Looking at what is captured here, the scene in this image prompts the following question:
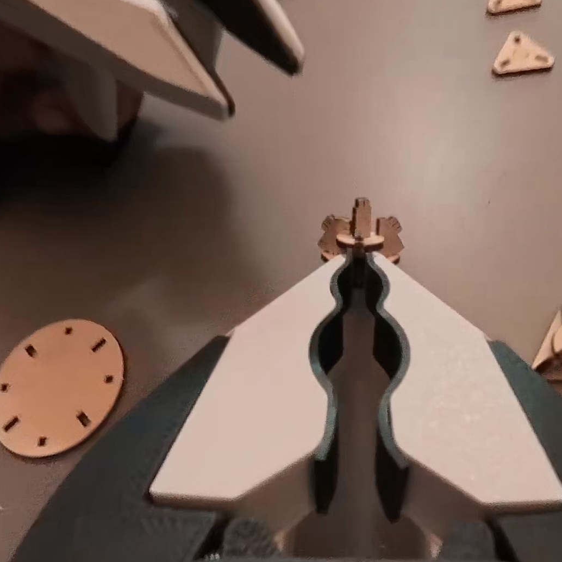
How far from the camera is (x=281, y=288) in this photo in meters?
0.18

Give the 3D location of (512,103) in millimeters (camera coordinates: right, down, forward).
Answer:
(111, -85, 194)

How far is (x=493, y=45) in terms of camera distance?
0.21 m

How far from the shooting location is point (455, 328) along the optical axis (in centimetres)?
9.2

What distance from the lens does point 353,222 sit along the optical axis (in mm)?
156

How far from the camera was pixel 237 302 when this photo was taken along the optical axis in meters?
0.19

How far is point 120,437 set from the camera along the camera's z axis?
78 millimetres

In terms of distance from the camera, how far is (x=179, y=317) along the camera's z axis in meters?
0.19

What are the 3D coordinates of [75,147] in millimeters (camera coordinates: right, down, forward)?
(-98, -66, 244)

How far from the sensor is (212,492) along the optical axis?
2.63 inches

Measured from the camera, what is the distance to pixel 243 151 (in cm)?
22.2
